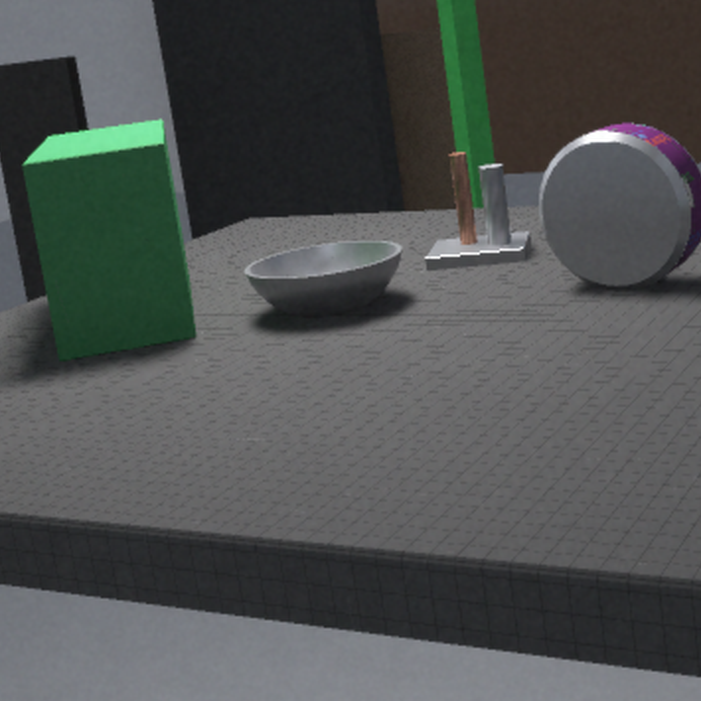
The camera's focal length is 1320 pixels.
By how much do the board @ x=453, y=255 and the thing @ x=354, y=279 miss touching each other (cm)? 4.5 centimeters
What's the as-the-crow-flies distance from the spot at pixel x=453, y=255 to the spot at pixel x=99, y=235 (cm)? 21.8 centimeters
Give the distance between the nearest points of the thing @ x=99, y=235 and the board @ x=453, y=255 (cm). 14.3 centimeters
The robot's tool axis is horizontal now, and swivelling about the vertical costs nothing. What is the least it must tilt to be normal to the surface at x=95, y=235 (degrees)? 0 deg
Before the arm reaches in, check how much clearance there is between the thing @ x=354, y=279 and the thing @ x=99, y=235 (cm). 3.2 centimeters
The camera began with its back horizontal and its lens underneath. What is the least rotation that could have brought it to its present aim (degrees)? 75 deg
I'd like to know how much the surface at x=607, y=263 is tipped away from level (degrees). 90 deg
